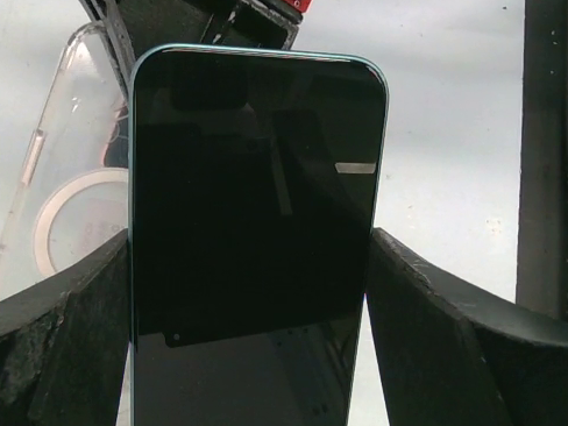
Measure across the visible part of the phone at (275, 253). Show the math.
Real size ≈ 7.0 cm
Edges: (132, 253), (367, 253)
Apparent size = 367 - 132 = 235 px
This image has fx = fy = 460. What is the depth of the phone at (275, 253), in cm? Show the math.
Depth = focal length × real size / apparent size = 460 × 7.0 / 235 = 13.7 cm
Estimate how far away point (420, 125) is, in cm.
31.3
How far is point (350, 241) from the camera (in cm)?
13.8
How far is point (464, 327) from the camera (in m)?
0.079
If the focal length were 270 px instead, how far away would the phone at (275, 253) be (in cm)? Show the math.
Depth = focal length × real size / apparent size = 270 × 7.0 / 235 = 8.0 cm
